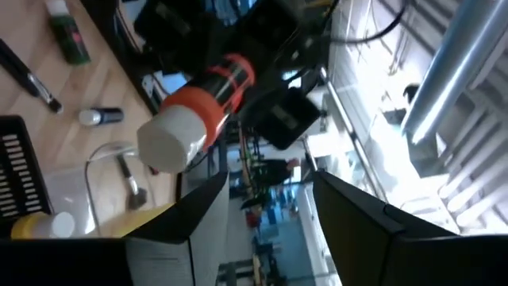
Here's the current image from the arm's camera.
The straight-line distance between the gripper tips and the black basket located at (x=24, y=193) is 32 centimetres.
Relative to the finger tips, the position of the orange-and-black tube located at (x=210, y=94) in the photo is higher.
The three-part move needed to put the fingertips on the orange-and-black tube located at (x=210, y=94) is 3 centimetres left, 3 centimetres up and 5 centimetres forward.
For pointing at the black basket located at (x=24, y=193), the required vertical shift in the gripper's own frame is down.
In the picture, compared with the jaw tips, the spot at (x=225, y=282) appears lower.
